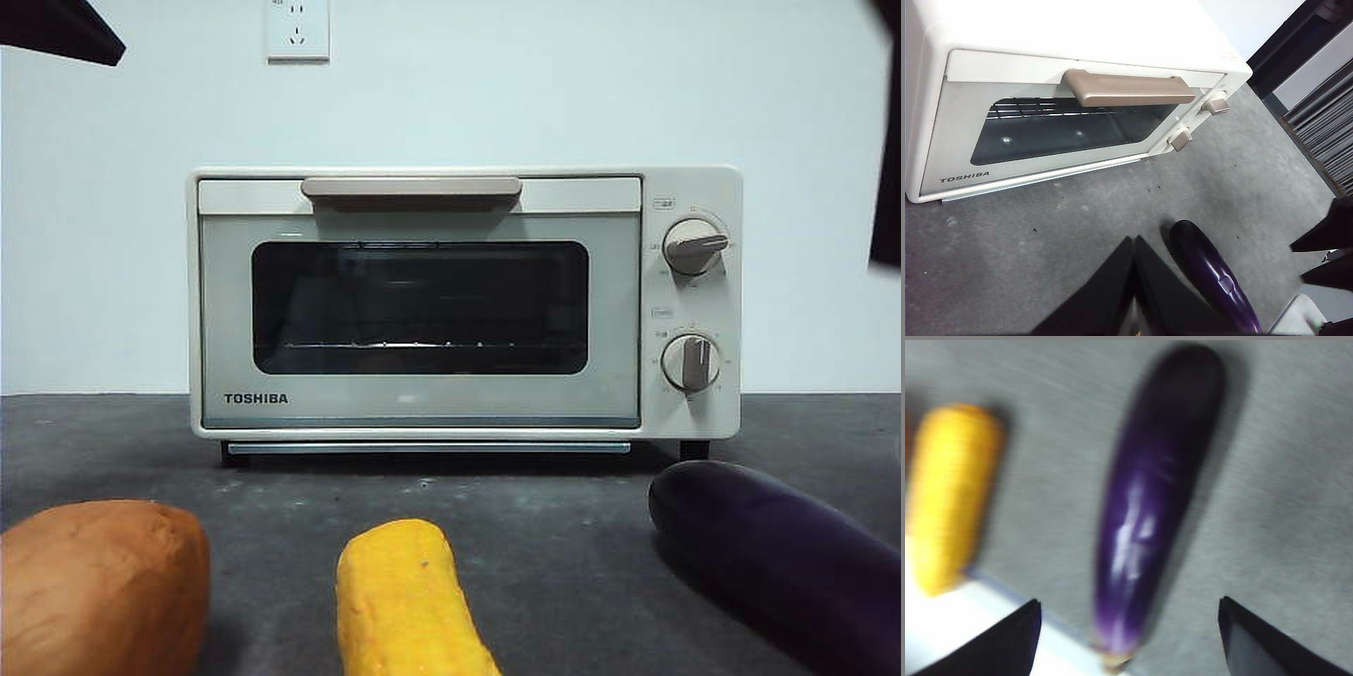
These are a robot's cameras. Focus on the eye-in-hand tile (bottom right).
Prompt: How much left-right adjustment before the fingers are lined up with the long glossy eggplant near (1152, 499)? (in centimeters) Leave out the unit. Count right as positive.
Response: 1.1

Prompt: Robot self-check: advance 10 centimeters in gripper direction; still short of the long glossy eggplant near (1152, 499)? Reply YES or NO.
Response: NO.

